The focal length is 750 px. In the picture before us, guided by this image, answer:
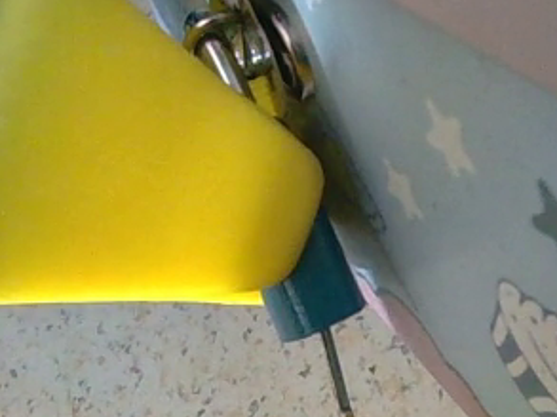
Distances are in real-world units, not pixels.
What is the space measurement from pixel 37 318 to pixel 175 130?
21.8cm

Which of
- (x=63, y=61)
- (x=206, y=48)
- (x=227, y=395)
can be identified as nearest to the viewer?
(x=63, y=61)

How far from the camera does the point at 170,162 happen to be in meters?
0.072

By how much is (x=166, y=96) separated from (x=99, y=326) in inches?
7.54

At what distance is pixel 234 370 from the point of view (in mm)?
209

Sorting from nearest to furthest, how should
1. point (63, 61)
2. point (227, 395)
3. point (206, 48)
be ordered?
point (63, 61)
point (206, 48)
point (227, 395)

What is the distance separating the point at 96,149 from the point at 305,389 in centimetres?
13.6

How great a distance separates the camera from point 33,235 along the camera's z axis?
6.8 centimetres

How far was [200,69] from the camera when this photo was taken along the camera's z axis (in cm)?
7.4

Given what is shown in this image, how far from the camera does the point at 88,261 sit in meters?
0.071

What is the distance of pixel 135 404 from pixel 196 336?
2.7 centimetres

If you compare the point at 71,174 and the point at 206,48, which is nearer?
the point at 71,174

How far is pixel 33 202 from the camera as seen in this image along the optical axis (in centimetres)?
6.7

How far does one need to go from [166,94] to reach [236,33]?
0.023 meters

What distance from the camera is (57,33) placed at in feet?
0.219

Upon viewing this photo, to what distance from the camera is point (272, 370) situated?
20.1 centimetres

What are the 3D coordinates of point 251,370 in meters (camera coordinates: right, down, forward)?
(-0.007, 0.044, 0.206)

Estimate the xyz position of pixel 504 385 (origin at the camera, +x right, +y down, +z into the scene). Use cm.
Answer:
(2.4, 1.9, 7.6)

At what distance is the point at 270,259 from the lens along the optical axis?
81 mm

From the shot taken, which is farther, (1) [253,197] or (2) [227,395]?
(2) [227,395]

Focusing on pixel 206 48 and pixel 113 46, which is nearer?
pixel 113 46

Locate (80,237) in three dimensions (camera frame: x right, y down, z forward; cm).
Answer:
(-1.8, 0.3, 7.0)
